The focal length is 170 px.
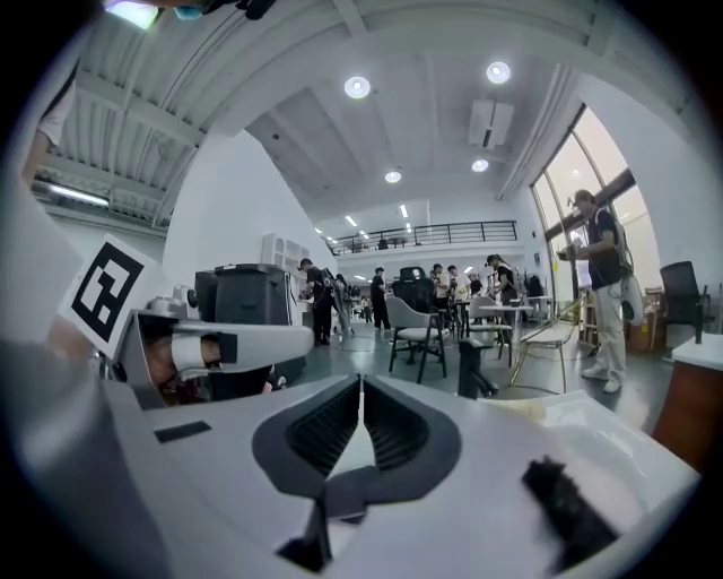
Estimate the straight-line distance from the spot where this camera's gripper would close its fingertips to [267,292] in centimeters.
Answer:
131.0

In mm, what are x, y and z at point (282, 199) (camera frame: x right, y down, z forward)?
(-1613, -1821, 2924)

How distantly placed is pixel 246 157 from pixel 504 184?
713.5cm

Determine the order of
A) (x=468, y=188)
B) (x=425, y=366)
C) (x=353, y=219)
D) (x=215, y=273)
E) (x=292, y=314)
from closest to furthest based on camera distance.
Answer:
(x=215, y=273), (x=292, y=314), (x=425, y=366), (x=468, y=188), (x=353, y=219)

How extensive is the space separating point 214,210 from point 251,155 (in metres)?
1.277

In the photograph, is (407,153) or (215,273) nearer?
(215,273)

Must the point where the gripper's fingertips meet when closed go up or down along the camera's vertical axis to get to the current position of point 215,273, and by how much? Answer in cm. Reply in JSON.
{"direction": "up", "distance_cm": 20.4}

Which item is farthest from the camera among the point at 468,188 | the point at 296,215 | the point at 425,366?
the point at 468,188

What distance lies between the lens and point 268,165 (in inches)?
96.87

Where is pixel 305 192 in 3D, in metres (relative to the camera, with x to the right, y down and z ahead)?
(-2.706, -4.526, 6.893)

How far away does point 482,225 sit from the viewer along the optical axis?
5.151m

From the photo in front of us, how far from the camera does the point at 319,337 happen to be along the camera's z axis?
121.09 inches

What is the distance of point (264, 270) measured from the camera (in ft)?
3.866

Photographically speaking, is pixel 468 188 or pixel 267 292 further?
pixel 468 188

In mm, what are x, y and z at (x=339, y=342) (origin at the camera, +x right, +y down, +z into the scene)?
(-467, 920, 3033)

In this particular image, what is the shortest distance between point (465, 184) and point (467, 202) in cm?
70.6

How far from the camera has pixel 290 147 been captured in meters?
4.486

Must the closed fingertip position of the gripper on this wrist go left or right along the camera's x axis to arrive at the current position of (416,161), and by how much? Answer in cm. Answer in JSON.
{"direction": "right", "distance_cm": 181.6}

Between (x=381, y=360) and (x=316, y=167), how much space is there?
270.99 inches

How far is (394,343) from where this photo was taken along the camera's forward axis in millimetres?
1723

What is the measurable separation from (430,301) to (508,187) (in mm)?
6190

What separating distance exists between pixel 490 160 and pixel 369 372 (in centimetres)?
685.1

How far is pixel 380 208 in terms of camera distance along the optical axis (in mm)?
6790

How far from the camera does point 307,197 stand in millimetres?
7105

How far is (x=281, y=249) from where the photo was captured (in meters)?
2.690

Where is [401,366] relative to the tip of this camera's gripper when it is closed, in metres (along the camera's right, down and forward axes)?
(0.410, 0.771, 1.653)

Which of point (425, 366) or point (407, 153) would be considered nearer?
point (425, 366)
